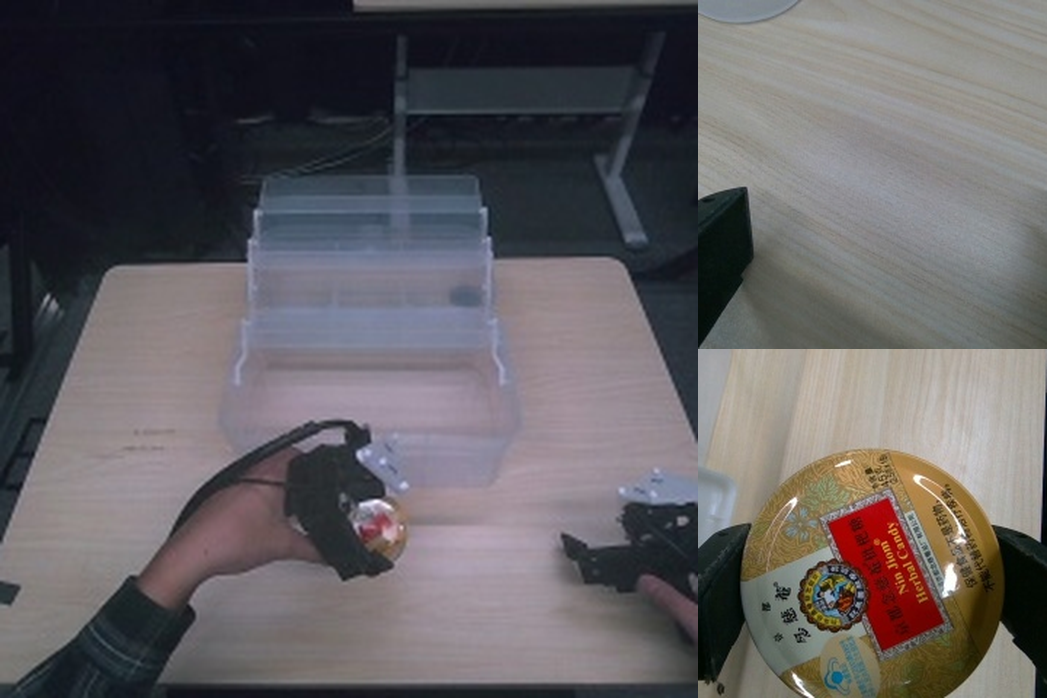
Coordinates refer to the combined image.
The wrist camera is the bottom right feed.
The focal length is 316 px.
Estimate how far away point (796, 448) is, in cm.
19.4
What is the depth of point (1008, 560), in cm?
8.3
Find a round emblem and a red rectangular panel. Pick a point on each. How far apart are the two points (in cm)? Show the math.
Round emblem: pixel (833, 594), depth ≈ 7.8 cm
Red rectangular panel: pixel (888, 573), depth ≈ 7.8 cm
Gap in the image plane ≈ 1.4 cm
Depth gap = 7.8 − 7.8 = 0.0 cm
Distance = √(gap in the image plane² + depth gap²) = √(1.4² + 0.0²) = 1.4 cm
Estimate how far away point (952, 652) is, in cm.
7.7
